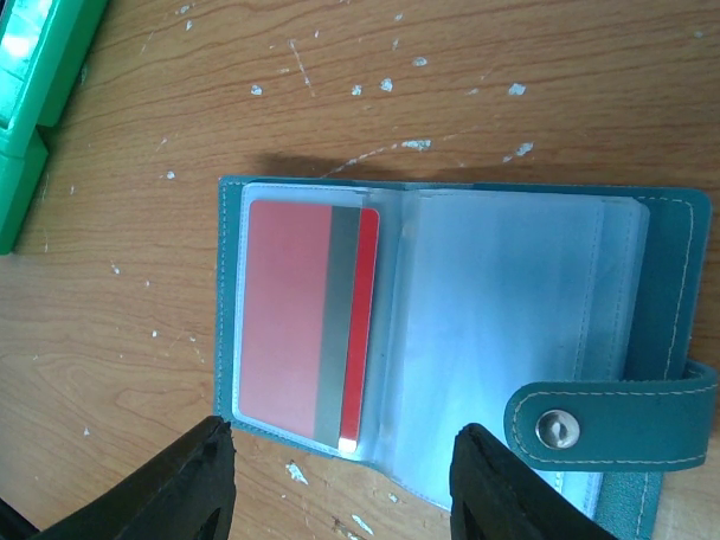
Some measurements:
Along the tool axis, the snap at pixel <558, 429> sits beyond the tool tip by 1.0 centimetres.
To line the gripper up with the teal card holder at pixel <661, 296>, it should move 7.7 centimetres right and 1.8 centimetres up.
Only counting the approach direction, the teal card holder at pixel <661, 296> is forward of the fingertip plane by 2.9 centimetres.
The lateral move that lines the hand up with the snap at pixel <558, 429> is 4.9 centimetres right.
